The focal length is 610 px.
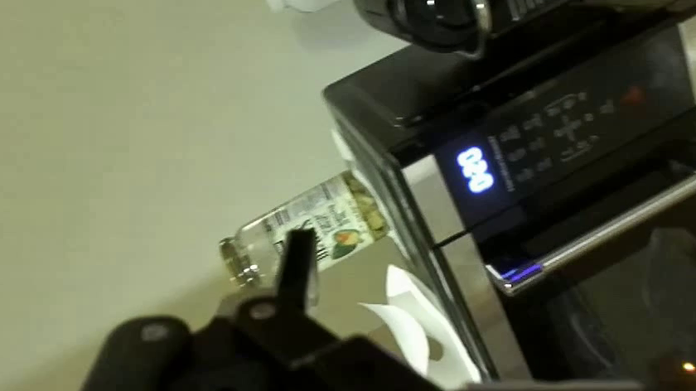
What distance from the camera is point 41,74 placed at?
1297mm

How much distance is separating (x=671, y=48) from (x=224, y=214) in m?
0.895

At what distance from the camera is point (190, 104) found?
4.159ft

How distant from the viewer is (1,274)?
1.160 m

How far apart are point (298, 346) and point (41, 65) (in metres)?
1.391

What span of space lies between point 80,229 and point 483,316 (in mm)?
924

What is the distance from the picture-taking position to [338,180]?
0.675 metres

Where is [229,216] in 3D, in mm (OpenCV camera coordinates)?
(-230, 41, 1190)

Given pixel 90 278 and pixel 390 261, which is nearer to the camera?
pixel 390 261

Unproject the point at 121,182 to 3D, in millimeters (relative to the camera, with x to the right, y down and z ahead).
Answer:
(-443, -25, 1211)

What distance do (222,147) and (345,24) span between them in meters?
0.384

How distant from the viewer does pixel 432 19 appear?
0.482 meters

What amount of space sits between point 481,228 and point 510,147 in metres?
0.067

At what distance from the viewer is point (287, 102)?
1.269 metres

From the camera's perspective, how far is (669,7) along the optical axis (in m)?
0.469

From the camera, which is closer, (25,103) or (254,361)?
(254,361)

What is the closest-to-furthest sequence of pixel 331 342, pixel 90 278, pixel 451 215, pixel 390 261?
pixel 331 342, pixel 451 215, pixel 390 261, pixel 90 278

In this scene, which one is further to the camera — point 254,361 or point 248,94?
point 248,94

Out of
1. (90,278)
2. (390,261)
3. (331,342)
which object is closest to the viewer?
(331,342)

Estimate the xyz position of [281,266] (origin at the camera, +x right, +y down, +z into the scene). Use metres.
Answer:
(-0.015, 0.016, 0.139)

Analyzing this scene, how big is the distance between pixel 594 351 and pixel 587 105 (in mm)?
222

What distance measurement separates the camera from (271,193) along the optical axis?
3.957ft

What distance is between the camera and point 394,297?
2.207 ft
